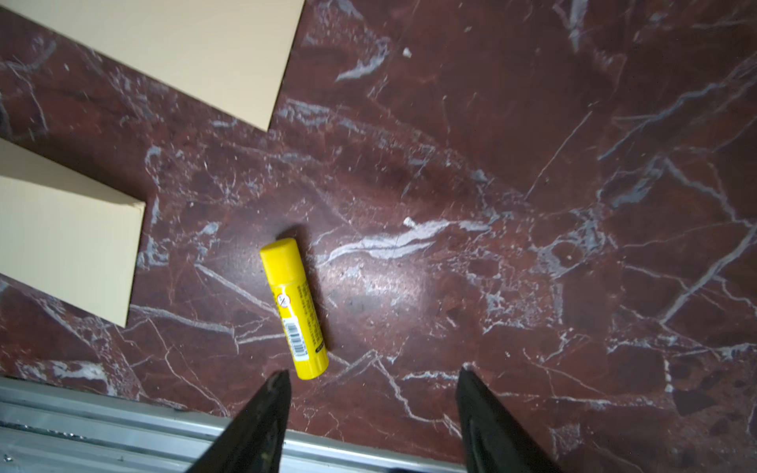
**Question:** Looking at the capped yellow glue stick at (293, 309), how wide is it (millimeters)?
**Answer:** Roughly 24 mm

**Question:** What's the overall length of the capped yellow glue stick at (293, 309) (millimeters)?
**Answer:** Roughly 101 mm

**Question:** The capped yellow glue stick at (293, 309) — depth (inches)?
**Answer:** Roughly 7.4 in

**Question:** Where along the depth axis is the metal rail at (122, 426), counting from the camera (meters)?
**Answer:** Roughly 0.259 m

